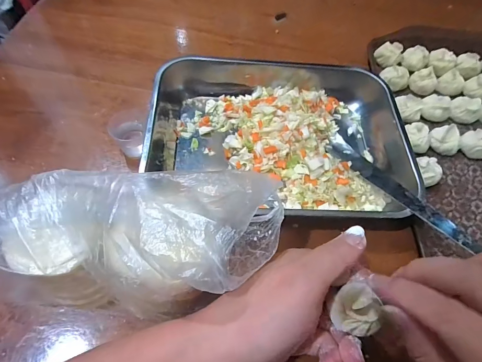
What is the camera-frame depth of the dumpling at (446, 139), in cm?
32.6
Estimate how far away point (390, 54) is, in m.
0.381
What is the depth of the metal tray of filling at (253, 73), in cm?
31.2
